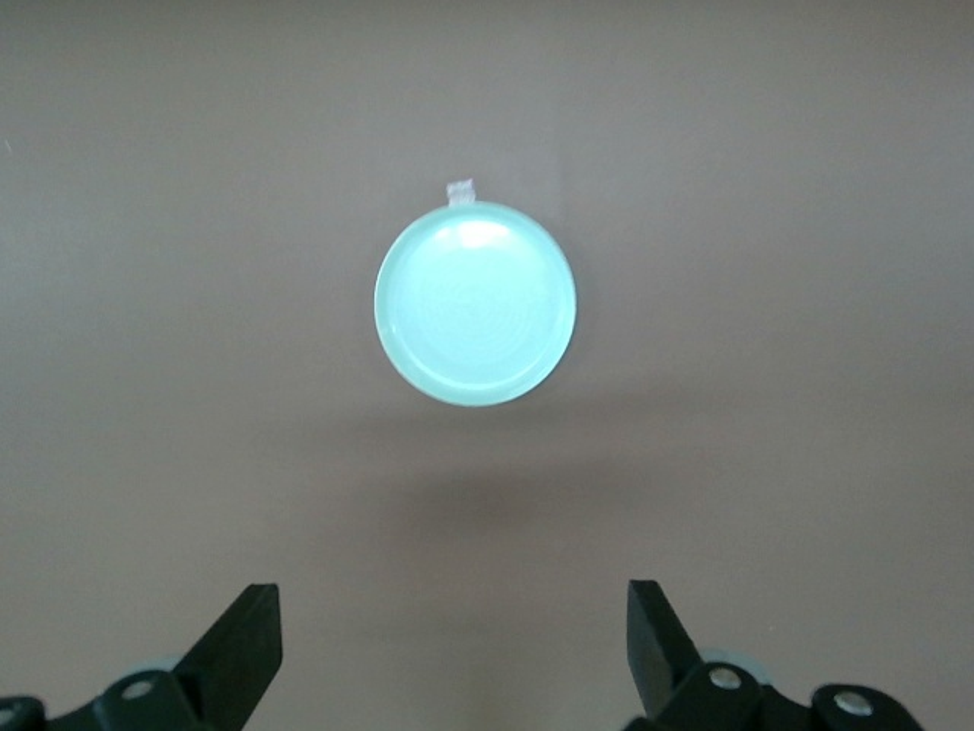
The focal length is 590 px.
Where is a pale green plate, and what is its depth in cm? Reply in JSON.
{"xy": [477, 308], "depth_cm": 55.1}
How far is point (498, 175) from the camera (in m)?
0.537
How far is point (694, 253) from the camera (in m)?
0.540
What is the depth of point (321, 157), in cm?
53.8
